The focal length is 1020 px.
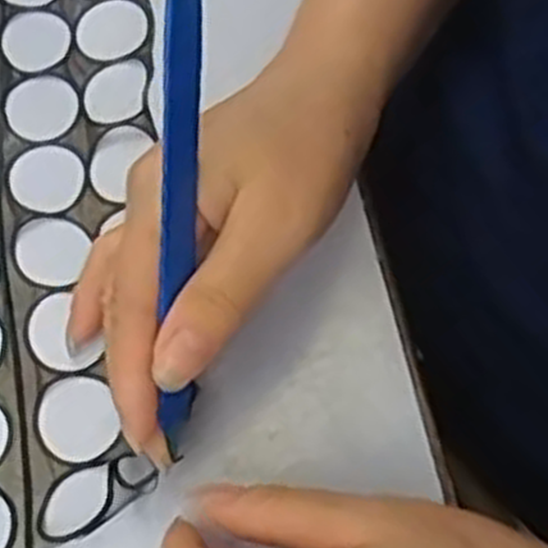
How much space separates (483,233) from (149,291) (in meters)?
0.121

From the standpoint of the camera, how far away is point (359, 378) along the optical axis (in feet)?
1.208

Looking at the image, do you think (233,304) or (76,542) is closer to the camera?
(233,304)

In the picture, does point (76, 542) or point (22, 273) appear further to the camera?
point (22, 273)

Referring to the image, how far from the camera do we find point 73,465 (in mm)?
353

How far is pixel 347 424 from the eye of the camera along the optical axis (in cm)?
36.3

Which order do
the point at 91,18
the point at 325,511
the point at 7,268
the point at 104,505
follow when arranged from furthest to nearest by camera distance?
the point at 91,18, the point at 7,268, the point at 104,505, the point at 325,511

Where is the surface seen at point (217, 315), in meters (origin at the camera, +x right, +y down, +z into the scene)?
(-0.017, 0.012, 0.304)

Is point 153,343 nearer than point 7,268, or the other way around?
point 153,343

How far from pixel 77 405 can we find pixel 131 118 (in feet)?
0.389

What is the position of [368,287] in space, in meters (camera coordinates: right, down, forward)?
(0.034, 0.005, 0.378)

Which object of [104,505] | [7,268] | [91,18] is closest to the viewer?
[104,505]

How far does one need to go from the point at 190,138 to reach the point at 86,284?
9.3cm

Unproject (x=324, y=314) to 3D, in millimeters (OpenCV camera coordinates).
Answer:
(18, 15, 374)

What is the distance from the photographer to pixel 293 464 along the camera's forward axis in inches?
14.07

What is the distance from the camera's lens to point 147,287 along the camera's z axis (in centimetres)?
30.5

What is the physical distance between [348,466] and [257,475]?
1.25 inches

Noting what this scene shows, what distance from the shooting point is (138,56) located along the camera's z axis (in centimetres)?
41.7

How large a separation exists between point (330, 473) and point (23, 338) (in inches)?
4.78

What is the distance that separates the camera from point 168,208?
0.981ft

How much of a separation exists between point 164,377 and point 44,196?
0.403 ft

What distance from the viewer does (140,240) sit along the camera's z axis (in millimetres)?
307

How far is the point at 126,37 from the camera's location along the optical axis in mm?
419
